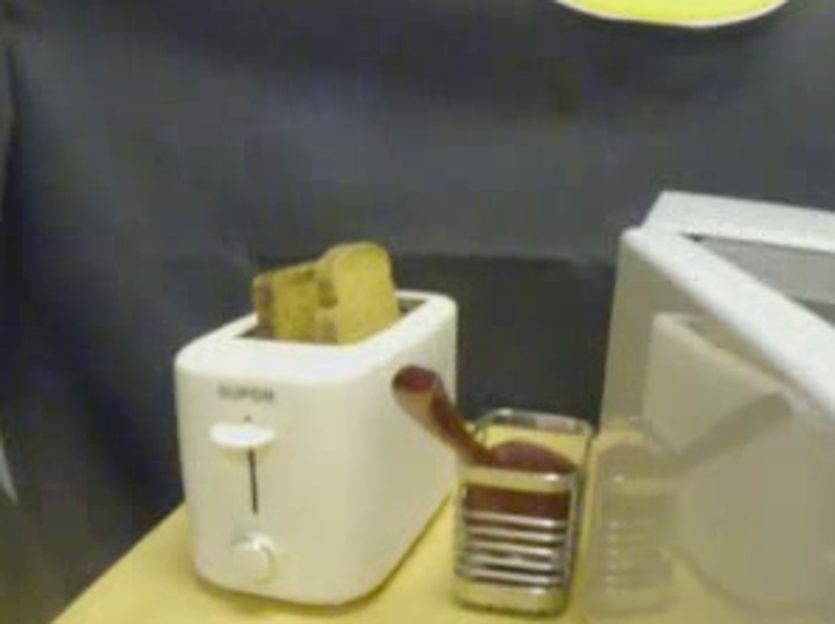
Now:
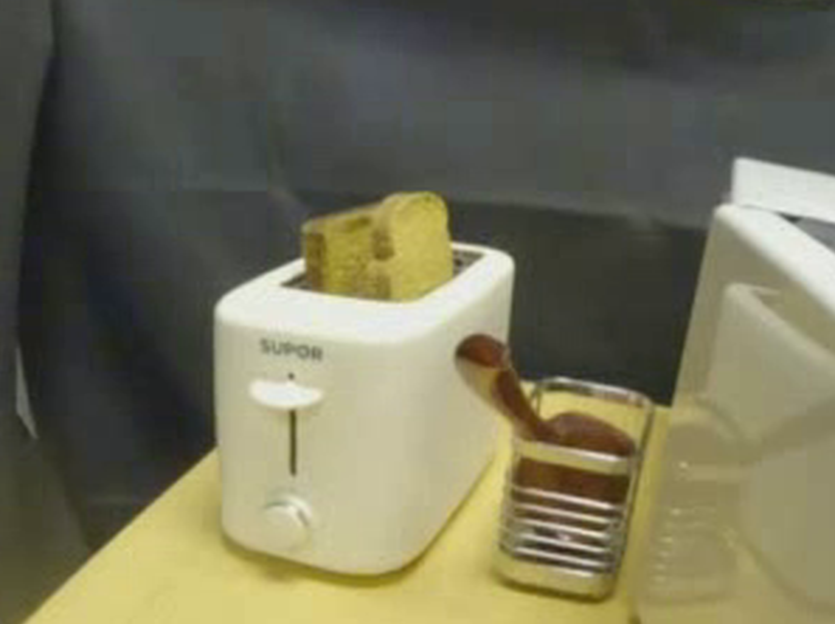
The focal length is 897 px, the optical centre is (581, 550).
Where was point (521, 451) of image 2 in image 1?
[466, 477]
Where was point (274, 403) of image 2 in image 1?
[232, 444]
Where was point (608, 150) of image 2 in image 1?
[546, 195]
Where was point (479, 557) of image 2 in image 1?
[437, 582]
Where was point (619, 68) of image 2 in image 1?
[549, 115]
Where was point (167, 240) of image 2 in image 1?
[133, 304]
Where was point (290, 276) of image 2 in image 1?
[245, 329]
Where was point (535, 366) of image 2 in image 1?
[481, 401]
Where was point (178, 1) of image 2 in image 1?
[127, 73]
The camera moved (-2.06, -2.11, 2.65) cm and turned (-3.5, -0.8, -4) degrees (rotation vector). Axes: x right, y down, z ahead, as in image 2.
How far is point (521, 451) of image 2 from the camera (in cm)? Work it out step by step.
Same point in image 1: (466, 477)
Lens distortion: too large to triangulate
Estimated depth ≈ 49.0 cm
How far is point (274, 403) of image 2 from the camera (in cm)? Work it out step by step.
Same point in image 1: (232, 444)
Lens distortion: too large to triangulate
Estimated depth ≈ 42.7 cm
